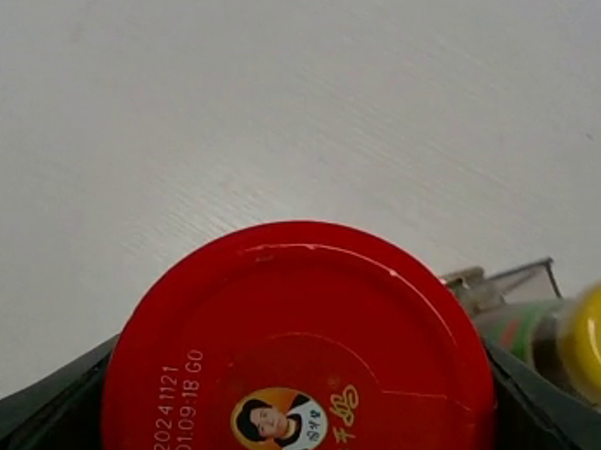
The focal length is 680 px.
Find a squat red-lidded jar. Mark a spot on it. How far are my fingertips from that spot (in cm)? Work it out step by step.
Where the fingertips would meet: pixel (306, 350), depth ≈ 14.9 cm
Squat red-lidded jar: pixel (297, 393), depth ≈ 10.9 cm
Ahead = object depth - fingertip depth = 10.9 - 14.9 = -4.0 cm
Right of the fingertips ≈ 0.0 cm
Down from the fingertips ≈ 0.2 cm
Straight-line distance = √(ahead² + right² + down²) = √((-4.0)² + 0.0² + 0.2²) = 4.0 cm
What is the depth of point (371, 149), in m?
0.374
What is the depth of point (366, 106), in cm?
37.9
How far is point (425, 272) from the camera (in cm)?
11.2
